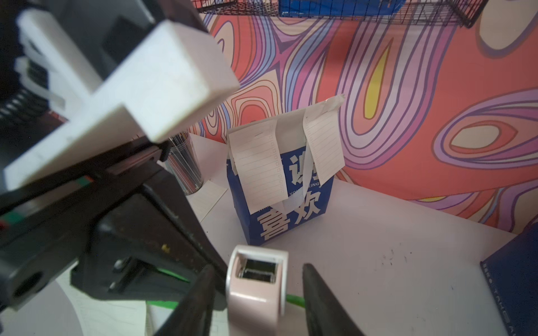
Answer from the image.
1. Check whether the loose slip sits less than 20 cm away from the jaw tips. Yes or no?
no
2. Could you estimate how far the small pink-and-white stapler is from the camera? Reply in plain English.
Roughly 9.6 cm from the viewpoint.
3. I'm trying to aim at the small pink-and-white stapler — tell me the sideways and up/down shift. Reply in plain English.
Move 0.2 cm to the left and 0.9 cm down to align with the small pink-and-white stapler.
